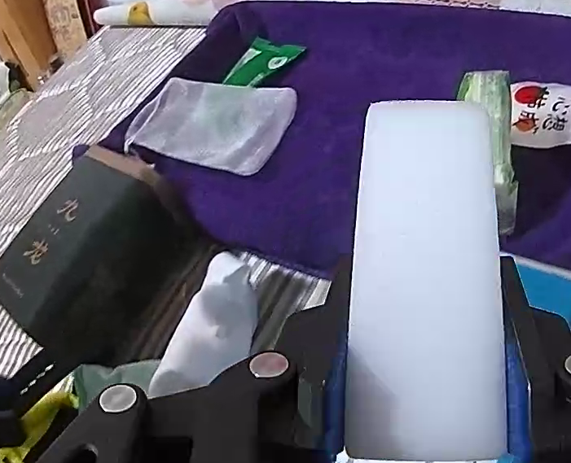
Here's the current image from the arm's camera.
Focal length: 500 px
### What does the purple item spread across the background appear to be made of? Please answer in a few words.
Soft fabric, such as towelling

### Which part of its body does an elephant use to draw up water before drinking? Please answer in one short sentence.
An elephant uses its trunk to draw up water.

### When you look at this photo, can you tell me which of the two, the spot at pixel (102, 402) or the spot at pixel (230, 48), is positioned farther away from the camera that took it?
The spot at pixel (230, 48)

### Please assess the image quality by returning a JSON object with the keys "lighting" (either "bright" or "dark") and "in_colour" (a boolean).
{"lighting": "bright", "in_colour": true}

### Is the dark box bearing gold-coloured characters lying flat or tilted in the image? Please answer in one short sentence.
The dark box appears tilted in the image.

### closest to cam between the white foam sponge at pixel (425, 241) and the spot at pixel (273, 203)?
The white foam sponge at pixel (425, 241)

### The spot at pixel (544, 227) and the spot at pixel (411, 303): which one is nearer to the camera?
The spot at pixel (411, 303)

